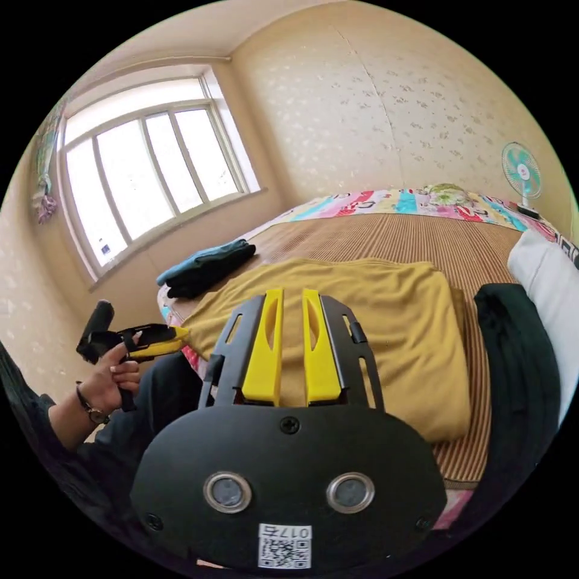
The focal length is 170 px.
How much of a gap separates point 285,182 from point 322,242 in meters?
1.42

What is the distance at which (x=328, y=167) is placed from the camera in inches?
47.65

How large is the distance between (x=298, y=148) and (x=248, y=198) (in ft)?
2.23

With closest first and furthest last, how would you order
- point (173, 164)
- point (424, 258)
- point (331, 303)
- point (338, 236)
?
point (331, 303), point (424, 258), point (338, 236), point (173, 164)

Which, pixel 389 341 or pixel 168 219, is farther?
pixel 168 219

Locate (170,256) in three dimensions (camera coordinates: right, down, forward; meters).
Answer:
(-0.918, -0.300, 1.098)

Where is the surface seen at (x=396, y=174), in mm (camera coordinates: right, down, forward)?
(803, -903, 927)

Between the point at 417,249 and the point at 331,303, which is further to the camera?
the point at 417,249

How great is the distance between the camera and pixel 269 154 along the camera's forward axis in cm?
139.7

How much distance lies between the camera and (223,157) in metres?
1.33

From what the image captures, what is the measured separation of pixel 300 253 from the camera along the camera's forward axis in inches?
20.48

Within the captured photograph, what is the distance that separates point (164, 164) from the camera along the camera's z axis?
95.2 centimetres

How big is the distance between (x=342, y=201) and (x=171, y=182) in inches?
56.42

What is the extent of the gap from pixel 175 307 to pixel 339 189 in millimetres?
1508

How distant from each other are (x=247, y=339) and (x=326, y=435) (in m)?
0.06

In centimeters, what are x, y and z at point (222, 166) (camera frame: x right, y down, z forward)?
(-68.9, -132.1, 136.2)

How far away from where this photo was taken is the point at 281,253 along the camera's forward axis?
1.878ft

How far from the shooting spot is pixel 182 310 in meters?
0.45

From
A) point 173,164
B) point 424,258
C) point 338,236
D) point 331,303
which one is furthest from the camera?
point 173,164

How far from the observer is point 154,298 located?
1.05m

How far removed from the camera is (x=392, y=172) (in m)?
0.94

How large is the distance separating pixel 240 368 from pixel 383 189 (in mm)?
1529

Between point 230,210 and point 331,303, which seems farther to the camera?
point 230,210
